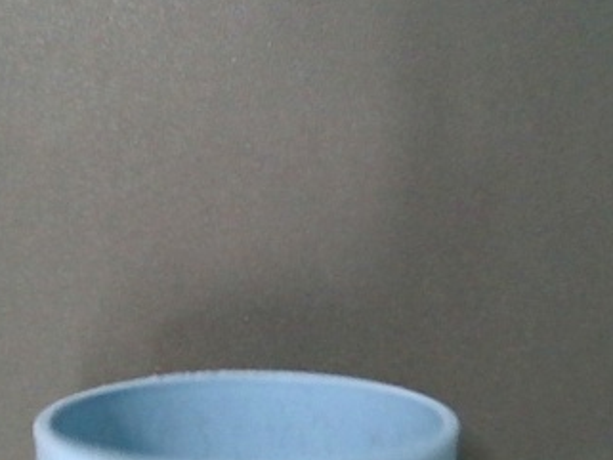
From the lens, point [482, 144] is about 18.6 cm away.
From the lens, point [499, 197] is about 18.4 cm away.
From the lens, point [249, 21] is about 19.1 cm away.
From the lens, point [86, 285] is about 18.5 cm away.
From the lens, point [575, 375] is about 17.9 cm away.
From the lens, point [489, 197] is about 18.4 cm away.
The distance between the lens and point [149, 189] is 18.7 cm.
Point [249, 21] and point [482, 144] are 6.6 cm apart.
